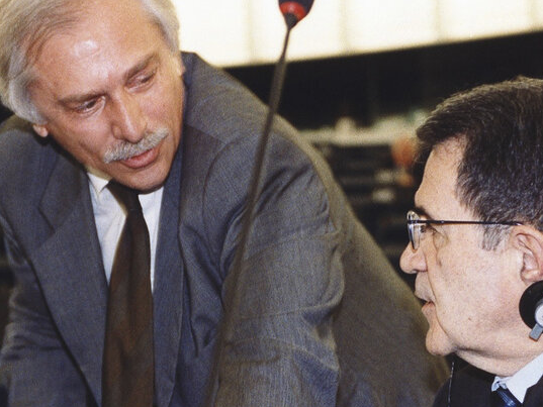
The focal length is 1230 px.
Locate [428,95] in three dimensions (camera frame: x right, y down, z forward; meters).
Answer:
(1.59, -1.09, 12.52)

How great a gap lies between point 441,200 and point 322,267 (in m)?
0.31

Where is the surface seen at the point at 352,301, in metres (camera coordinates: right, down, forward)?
(0.12, 0.14, 1.78)

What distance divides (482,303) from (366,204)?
22.3 feet

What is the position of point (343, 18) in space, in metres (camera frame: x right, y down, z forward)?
(0.70, -1.80, 12.13)

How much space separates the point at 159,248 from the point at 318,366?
1.09 feet

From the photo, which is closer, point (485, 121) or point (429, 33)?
point (485, 121)

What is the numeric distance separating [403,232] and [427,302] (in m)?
5.35

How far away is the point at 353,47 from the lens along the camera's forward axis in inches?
479

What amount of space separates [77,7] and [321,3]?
10576 mm

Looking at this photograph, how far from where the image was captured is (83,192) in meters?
1.88

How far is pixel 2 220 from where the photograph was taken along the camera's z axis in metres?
1.96

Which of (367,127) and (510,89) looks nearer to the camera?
(510,89)

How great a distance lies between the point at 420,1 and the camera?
39.1ft

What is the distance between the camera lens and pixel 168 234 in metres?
1.70

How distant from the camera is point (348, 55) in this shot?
483 inches

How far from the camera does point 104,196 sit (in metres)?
1.88

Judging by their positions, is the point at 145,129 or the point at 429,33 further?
the point at 429,33

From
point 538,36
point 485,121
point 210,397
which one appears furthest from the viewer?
point 538,36

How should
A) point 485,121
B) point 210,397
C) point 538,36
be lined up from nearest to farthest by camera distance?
point 210,397 → point 485,121 → point 538,36

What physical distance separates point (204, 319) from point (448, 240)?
0.49 m

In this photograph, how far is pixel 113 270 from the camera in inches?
69.3

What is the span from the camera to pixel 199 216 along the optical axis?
1.62 meters
